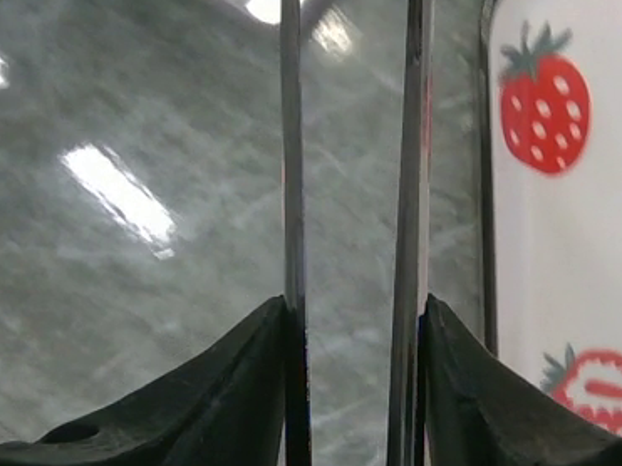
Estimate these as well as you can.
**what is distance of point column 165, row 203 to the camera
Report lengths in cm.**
around 29 cm

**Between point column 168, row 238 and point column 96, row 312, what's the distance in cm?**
around 5 cm

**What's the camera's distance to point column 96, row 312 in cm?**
around 29 cm

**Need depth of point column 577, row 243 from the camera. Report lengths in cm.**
around 29 cm

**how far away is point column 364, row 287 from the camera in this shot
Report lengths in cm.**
around 29 cm

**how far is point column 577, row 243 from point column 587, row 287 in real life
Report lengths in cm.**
around 2 cm

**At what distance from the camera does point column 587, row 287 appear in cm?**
around 29 cm

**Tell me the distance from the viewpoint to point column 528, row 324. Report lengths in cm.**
around 29 cm

